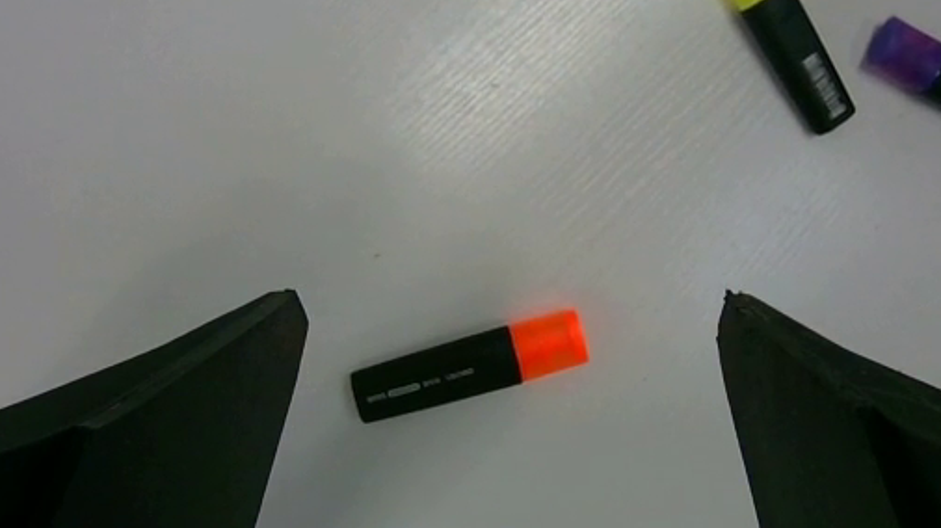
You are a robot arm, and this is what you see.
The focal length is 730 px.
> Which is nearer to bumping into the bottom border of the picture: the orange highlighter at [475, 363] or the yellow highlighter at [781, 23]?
the orange highlighter
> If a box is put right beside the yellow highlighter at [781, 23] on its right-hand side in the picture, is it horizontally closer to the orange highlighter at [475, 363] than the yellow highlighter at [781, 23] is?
no
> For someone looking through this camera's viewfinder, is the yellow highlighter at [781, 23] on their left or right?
right
